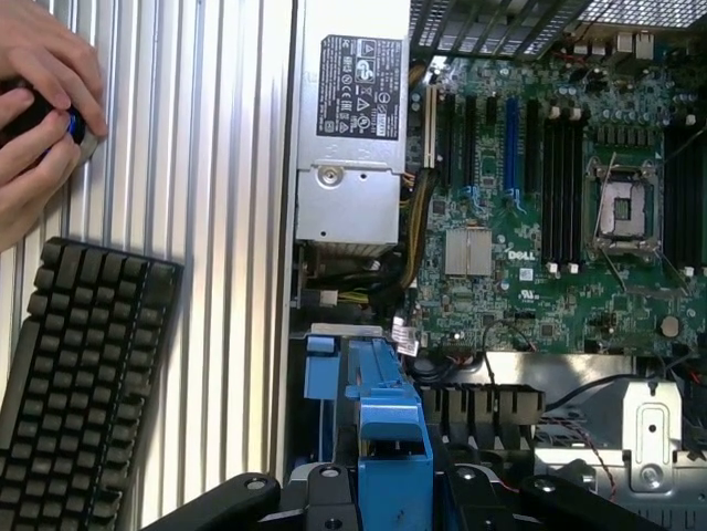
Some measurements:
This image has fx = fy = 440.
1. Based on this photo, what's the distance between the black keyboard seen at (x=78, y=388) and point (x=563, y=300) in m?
0.451m.
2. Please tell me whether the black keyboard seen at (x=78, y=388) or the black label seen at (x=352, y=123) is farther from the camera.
The black keyboard.
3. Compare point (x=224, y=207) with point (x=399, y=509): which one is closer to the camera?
Point (x=399, y=509).
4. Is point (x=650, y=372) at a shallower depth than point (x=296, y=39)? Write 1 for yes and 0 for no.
0
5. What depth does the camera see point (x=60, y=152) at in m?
0.383m.
